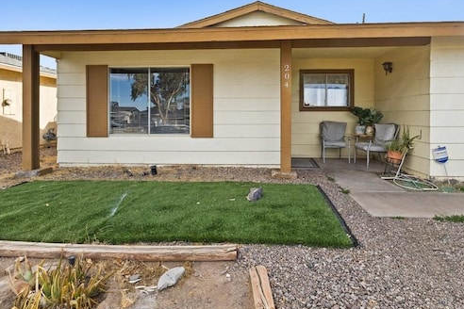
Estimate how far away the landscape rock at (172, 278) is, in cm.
178.1
